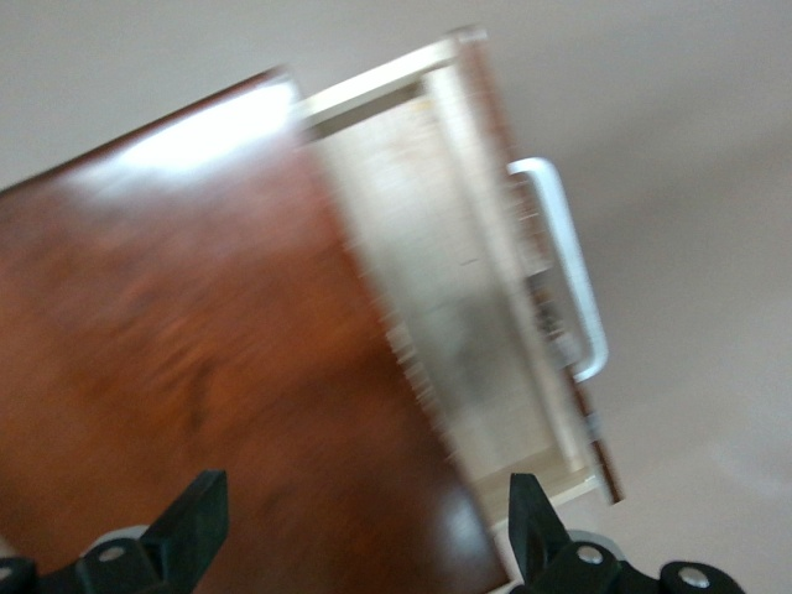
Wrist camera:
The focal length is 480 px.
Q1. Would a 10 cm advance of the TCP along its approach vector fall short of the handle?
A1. Yes

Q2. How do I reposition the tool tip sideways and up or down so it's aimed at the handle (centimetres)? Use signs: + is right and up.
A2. +16.0, +12.8

